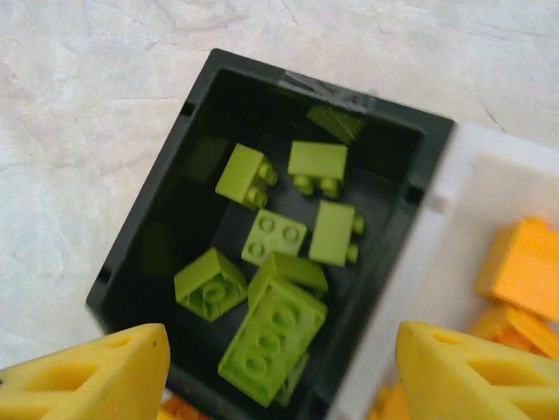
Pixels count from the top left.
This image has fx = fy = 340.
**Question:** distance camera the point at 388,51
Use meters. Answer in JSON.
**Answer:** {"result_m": 0.231}

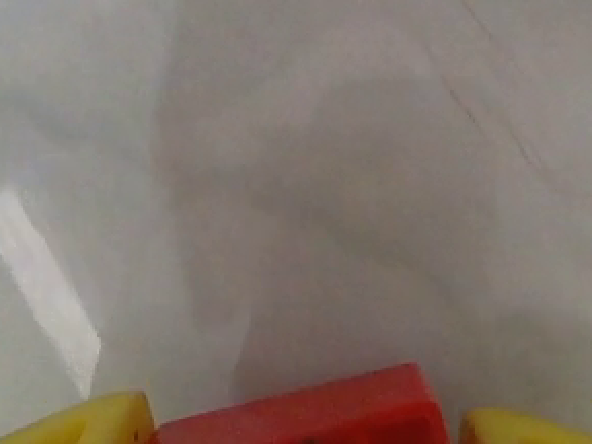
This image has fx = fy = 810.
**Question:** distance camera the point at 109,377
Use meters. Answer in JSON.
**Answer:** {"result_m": 0.105}

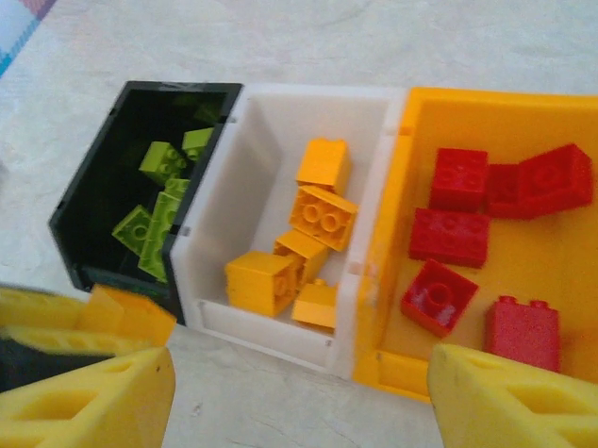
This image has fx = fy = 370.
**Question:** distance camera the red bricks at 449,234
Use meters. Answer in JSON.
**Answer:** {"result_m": 0.246}

